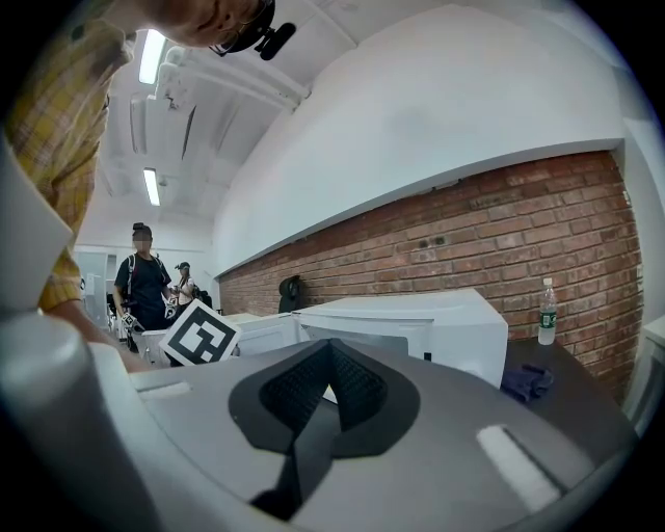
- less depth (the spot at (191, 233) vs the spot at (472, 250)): spot at (472, 250)
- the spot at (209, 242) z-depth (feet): 11.7
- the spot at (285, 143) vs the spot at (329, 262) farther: spot at (285, 143)
